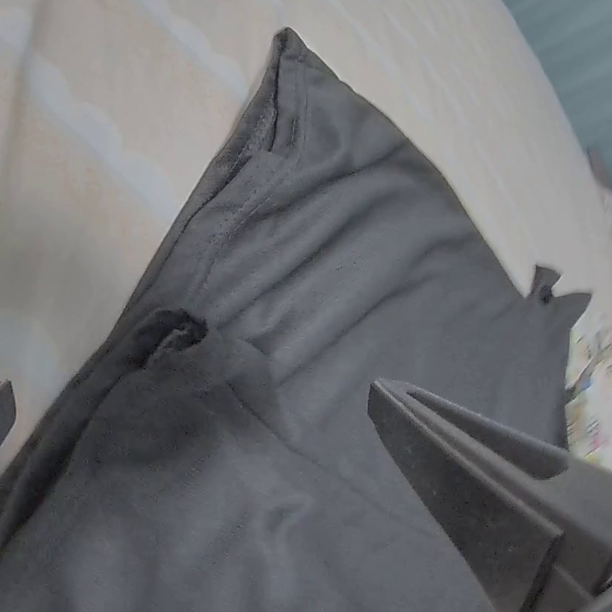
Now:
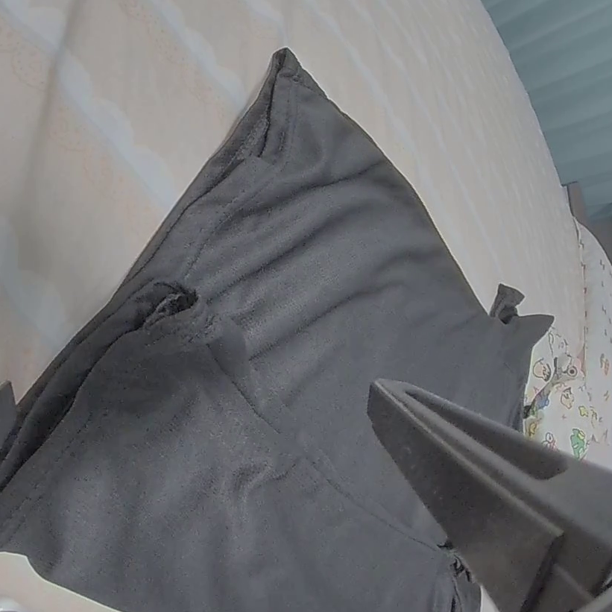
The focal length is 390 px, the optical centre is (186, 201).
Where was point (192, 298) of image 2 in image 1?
[203, 329]
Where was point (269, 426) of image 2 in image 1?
[304, 456]
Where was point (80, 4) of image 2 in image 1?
[48, 1]
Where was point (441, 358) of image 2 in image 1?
[485, 351]
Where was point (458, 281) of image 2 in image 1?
[494, 266]
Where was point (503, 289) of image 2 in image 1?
[539, 269]
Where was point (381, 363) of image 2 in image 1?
[422, 365]
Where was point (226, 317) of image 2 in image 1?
[246, 344]
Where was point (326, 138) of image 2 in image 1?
[342, 122]
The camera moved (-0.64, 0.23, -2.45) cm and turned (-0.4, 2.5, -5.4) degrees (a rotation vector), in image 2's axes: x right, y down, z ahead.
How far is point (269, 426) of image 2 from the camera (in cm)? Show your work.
Match in image 1: (304, 456)
Lens distortion: too large to triangulate
Depth ~ 17.2 cm
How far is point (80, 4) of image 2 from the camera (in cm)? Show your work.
Match in image 1: (48, 1)
Lens distortion: too large to triangulate
Depth ~ 17.8 cm
